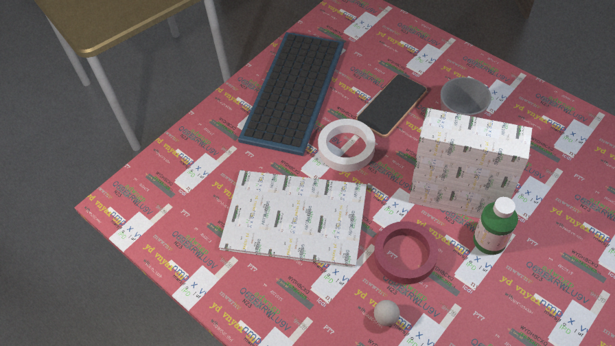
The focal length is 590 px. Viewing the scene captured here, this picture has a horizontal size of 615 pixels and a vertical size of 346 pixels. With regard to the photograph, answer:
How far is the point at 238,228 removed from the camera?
1022 mm

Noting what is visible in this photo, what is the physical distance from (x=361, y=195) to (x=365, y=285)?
166 millimetres

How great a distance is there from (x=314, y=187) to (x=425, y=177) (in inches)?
8.10

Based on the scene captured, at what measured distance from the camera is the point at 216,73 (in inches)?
84.64

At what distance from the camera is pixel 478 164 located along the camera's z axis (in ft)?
2.945

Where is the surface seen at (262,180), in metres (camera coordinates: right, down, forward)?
(-0.082, 0.013, 1.075)

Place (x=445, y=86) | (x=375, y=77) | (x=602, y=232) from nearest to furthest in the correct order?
(x=602, y=232) → (x=445, y=86) → (x=375, y=77)

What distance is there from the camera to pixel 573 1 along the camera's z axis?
7.423 ft

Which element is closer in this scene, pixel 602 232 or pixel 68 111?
pixel 602 232

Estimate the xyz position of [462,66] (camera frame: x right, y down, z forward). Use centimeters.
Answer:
(31.8, -21.8, 121.7)

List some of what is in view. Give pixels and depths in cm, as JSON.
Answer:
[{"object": "box", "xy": [467, 162], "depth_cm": 90.1}, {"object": "book", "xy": [295, 218], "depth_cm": 102.7}, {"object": "keyboard", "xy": [292, 94], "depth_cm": 117.7}]

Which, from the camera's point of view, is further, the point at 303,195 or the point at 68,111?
the point at 68,111

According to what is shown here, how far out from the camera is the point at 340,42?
1256 mm

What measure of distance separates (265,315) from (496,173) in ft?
1.390

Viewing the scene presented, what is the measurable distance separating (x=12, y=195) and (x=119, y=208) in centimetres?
102.9

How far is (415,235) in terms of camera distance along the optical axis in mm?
997

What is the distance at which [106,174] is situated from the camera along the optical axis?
6.315 ft

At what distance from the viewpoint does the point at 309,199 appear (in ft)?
3.436
